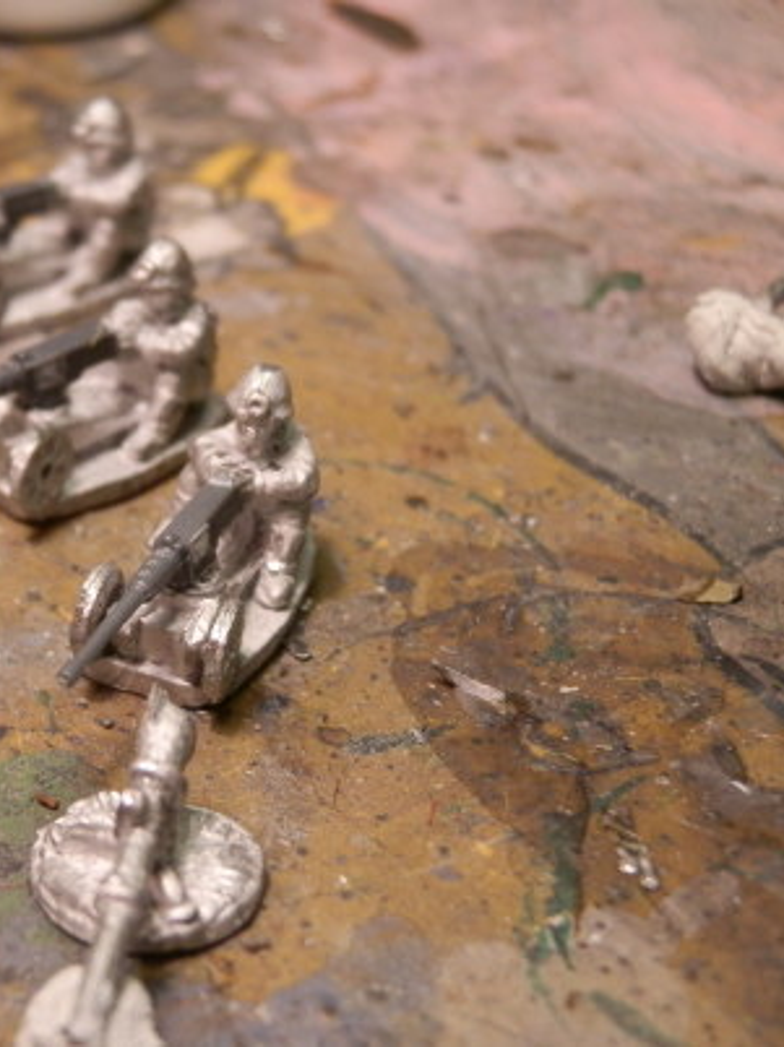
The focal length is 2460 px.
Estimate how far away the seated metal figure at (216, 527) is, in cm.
12.6
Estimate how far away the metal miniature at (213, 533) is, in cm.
12.6
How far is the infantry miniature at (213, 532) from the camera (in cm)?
12.6
